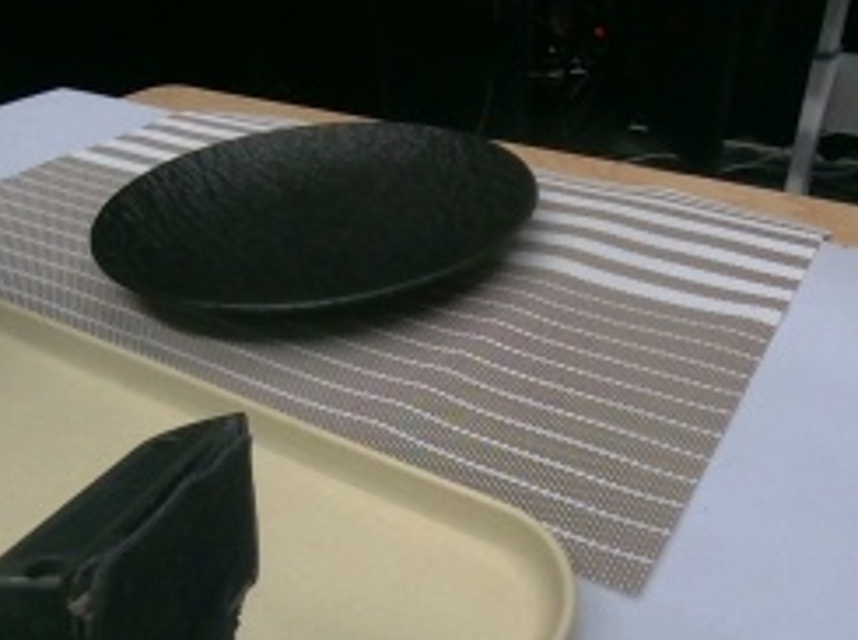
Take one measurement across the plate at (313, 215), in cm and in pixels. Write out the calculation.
Actual size ≈ 20.2 cm
Opposite edges: (91, 237), (534, 197)
Apparent size = √((534 − 91)² + (237 − 197)²) = 445 px
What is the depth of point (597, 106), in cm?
193.1
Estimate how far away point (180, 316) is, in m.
0.326
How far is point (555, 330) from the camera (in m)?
0.310
